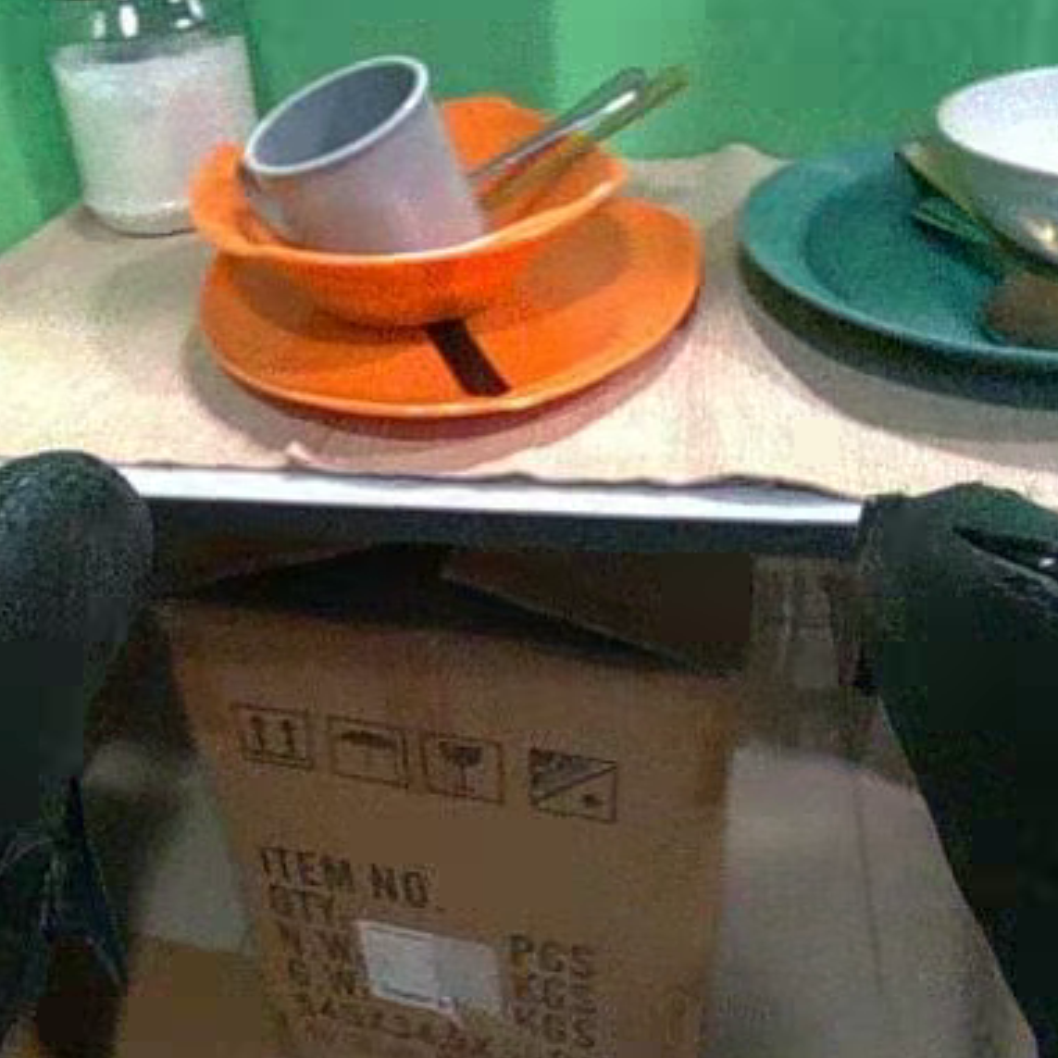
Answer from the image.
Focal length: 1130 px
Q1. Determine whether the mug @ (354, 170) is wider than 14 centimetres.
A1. no

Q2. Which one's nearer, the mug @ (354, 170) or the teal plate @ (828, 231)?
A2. mug

